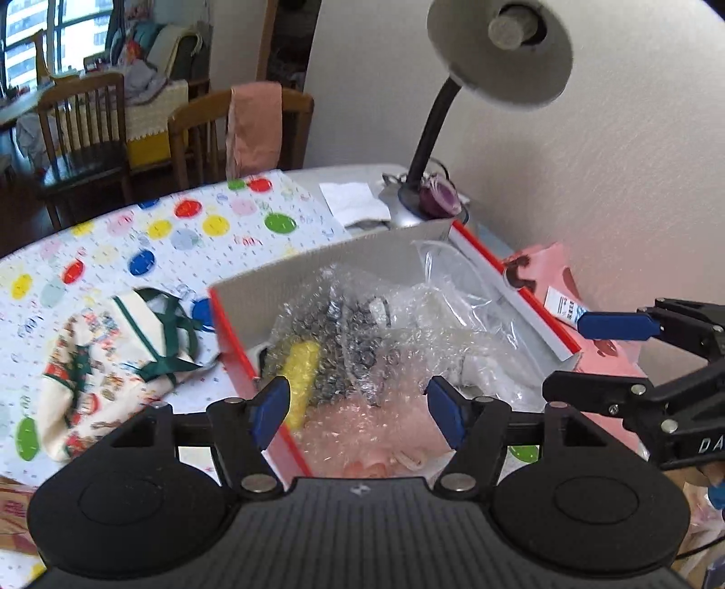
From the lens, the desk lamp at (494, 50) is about 24 centimetres away.
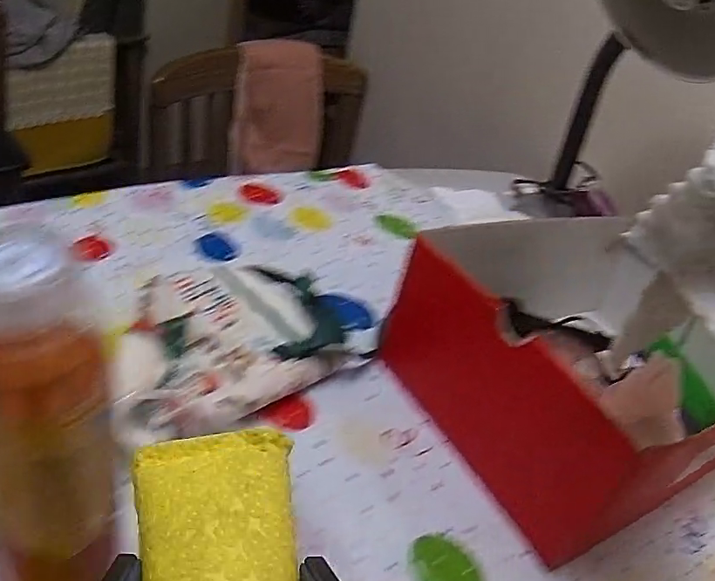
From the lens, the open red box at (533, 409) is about 35 centimetres away.
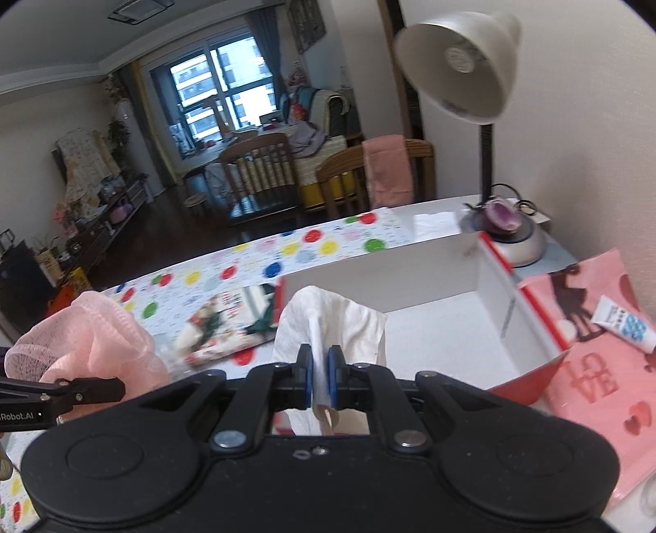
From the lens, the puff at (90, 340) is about 14 centimetres away.
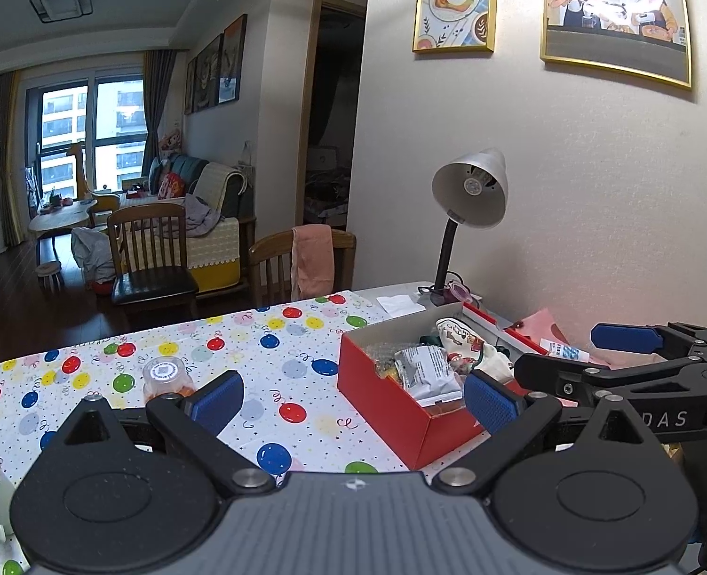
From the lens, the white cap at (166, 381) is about 28 centimetres away.
